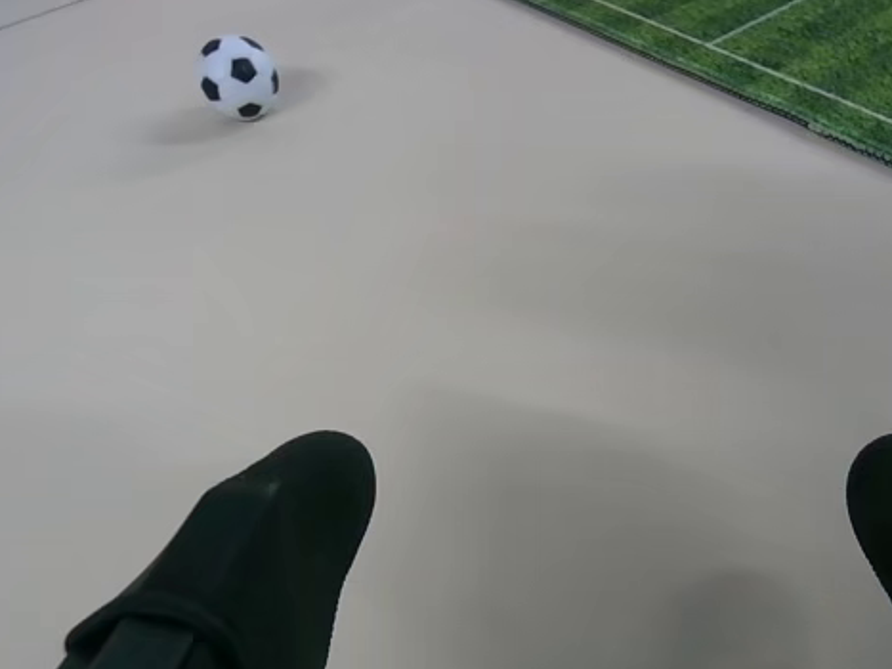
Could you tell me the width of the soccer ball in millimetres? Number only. 24
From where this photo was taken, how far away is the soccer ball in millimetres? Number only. 239
